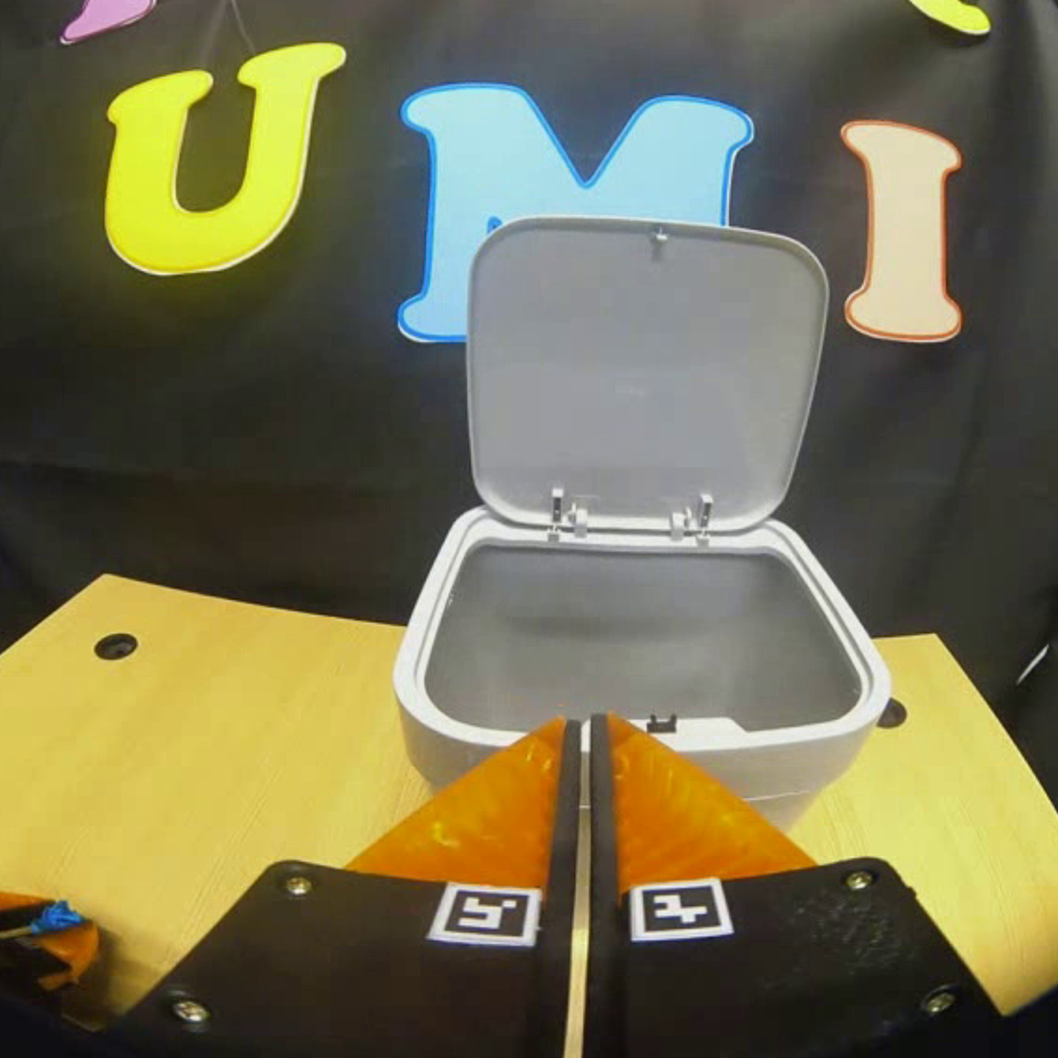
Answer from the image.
Prompt: Judging by the image, how wide do you think the lid at (645, 318) is?
Response: Approximately 187 mm.

Prompt: What's the z-distance of the lid at (645, 318) from the camera?
Response: Looks like 289 mm.

